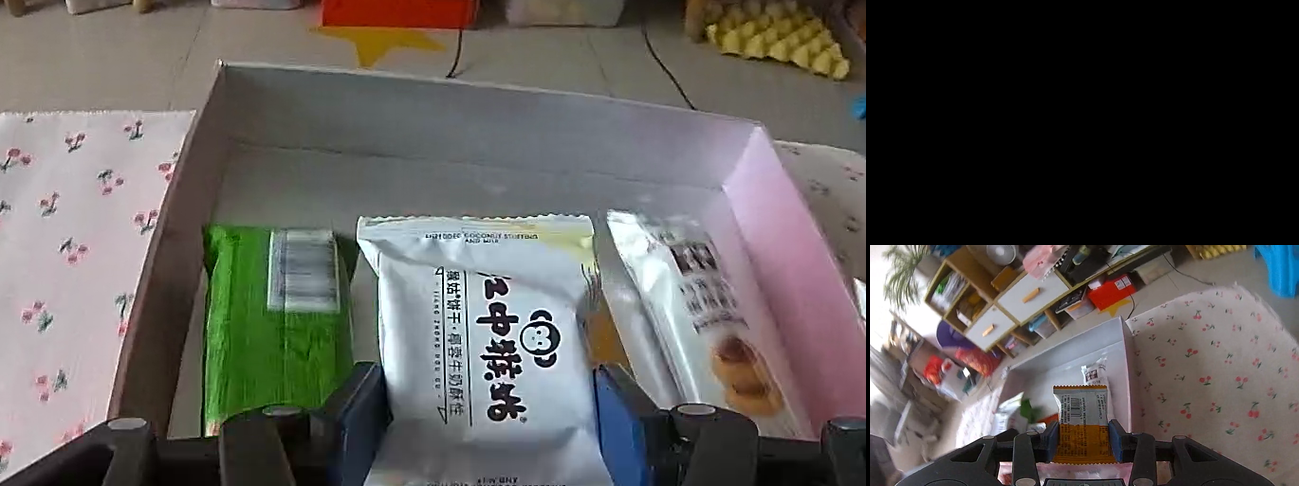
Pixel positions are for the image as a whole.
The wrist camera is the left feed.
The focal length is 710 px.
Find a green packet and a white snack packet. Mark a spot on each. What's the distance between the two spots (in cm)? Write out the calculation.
Green packet: at (276, 320), depth ≈ 19.1 cm
White snack packet: at (488, 364), depth ≈ 15.1 cm
Offset in the image plane ≈ 5.9 cm
Depth offset = 19.1 - 15.1 = 4.0 cm
Total distance = √(offset in the image plane² + depth offset²) = √(5.9² + 4.0²) = 7.1 cm
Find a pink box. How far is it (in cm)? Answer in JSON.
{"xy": [799, 224], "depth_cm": 28.0}
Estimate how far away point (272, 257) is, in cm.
20.6
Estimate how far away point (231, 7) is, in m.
0.966
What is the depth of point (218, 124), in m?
0.268
